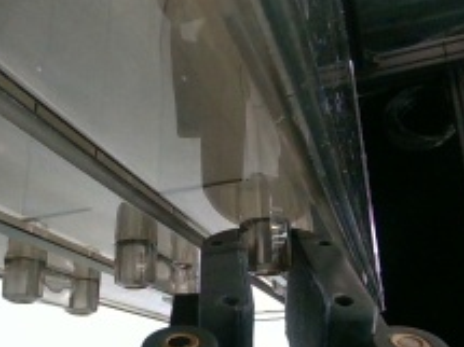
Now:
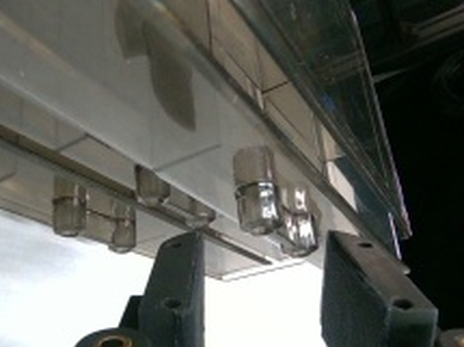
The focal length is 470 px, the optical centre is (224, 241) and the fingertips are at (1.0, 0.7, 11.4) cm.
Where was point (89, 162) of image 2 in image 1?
[57, 230]
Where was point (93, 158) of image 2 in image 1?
[65, 227]
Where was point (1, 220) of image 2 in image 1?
out of view
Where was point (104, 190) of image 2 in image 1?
[68, 253]
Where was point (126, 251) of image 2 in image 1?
[85, 313]
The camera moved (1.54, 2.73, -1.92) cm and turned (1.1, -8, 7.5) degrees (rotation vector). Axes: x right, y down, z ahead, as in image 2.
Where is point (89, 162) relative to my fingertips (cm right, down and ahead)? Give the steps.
Match in image 1: (57, 230)
Lens distortion: small
With the camera's turn undone = (57, 230) rotated by (-1.1, 8, -7.5) degrees = (128, 256)
Parallax in y = 256 - 162 = 94 px
Pixels from centre = 256 - 241 = 15 px
Depth = (focal length · move down - pixels from centre · move ahead) / parallax = (470 · 2.73 - 15 · (-1.92)) / 94 = (1283.1 - (-28.8)) / 94 = 1311.9 / 94 = 14.0 cm
Right of the camera = (x - centre x) · depth / focal length = (89 - 224) · 14.0 / 470 = -4.0 cm
Down from the camera = (y - centre y) · depth / focal length = (162 - 241) · 14.0 / 470 = -2.4 cm
Offset = (right, down, depth) - fingertips = (-4.0, -2.4, 14.0) - (1.0, 0.7, 11.4) = (-5.0, -3.1, 2.6) cm
Would closing now pinch that exact spot? no
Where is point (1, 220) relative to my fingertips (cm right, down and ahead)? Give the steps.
Match in image 1: out of view, so can't triangulate
Estimated depth ≈ 15.6 cm
Right of the camera = (x - centre x) · depth / focal length = (1 - 224) · 15.6 / 470 = -7.4 cm
Down from the camera = (y - centre y) · depth / focal length = (220 - 241) · 15.6 / 470 = -0.7 cm
Offset = (right, down, depth) - fingertips = (-7.4, -0.7, 15.6) - (1.0, 0.7, 11.4) = (-8.4, -1.4, 4.2) cm
Would closing now pinch that exact spot? no
